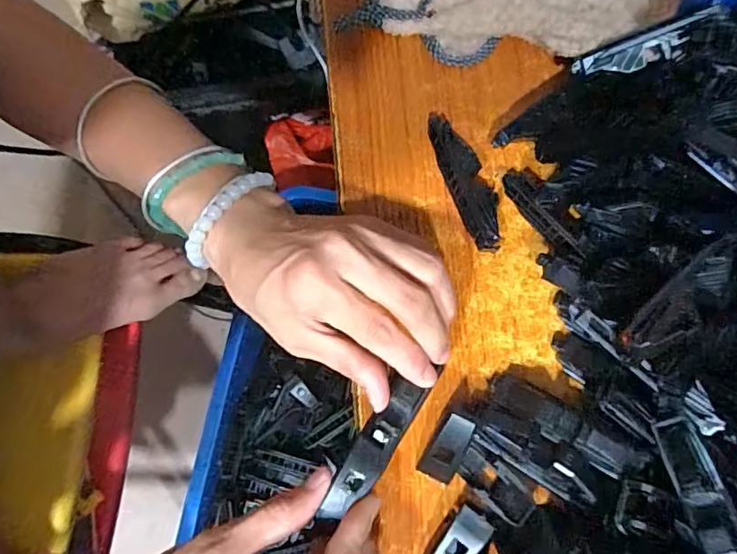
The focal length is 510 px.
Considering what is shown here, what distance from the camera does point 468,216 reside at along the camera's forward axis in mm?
277

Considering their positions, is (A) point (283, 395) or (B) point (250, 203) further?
(A) point (283, 395)

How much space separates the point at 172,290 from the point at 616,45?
1.388ft

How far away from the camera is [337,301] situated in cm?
22.8

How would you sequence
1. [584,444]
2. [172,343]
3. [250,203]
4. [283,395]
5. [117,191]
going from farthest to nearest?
[117,191] → [172,343] → [283,395] → [250,203] → [584,444]

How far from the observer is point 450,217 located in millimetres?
288

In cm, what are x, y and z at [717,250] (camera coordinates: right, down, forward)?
(15.7, -1.2, 21.3)

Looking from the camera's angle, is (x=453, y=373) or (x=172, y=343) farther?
(x=172, y=343)

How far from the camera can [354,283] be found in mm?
231

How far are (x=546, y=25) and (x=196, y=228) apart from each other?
0.223 metres

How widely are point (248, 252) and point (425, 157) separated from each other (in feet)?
0.377

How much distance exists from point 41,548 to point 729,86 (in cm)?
58.9

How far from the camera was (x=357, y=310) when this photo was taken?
0.229m

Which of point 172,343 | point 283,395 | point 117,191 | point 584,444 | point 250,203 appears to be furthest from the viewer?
point 117,191

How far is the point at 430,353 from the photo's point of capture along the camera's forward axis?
0.814ft

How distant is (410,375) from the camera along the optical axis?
0.811 ft

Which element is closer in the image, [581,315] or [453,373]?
[581,315]

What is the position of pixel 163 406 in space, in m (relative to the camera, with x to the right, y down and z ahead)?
(-0.302, 0.192, 0.835)

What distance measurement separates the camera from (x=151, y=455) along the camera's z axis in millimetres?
866

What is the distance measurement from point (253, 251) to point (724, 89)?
0.828ft

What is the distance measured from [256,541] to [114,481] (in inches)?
15.95

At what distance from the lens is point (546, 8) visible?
0.276 metres

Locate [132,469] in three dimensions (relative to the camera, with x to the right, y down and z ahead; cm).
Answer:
(-34.9, 28.8, 85.2)
